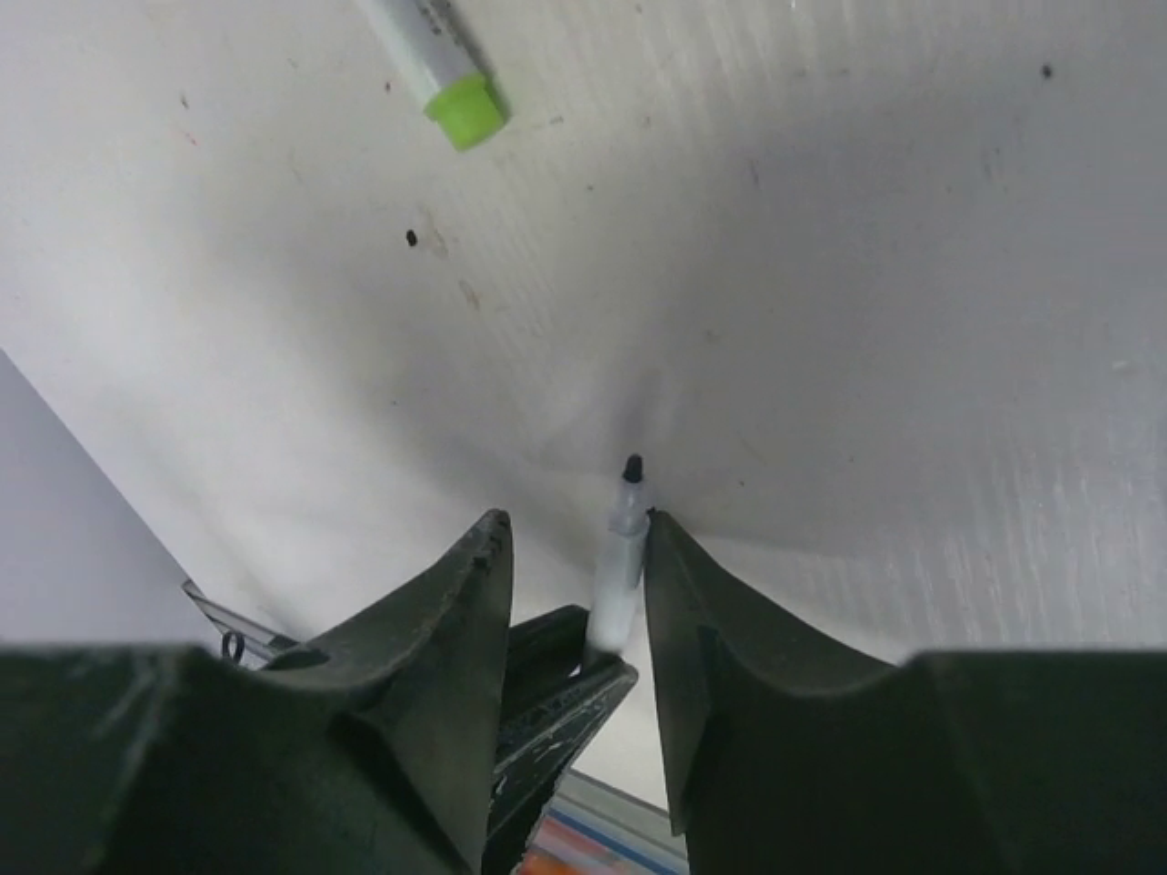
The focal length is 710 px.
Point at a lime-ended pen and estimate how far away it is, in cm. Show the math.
Location: (420, 37)
Opposite edges: (401, 81), (464, 45)
Size in the image = √((464 - 401)² + (81 - 45)²) = 73 px
Real size ≈ 1.1 cm
Distance = focal length · real size / size in the image = 710 · 1.1 / 73 = 10.7 cm
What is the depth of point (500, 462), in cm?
17.5
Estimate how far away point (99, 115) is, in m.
0.199
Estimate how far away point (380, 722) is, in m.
0.049
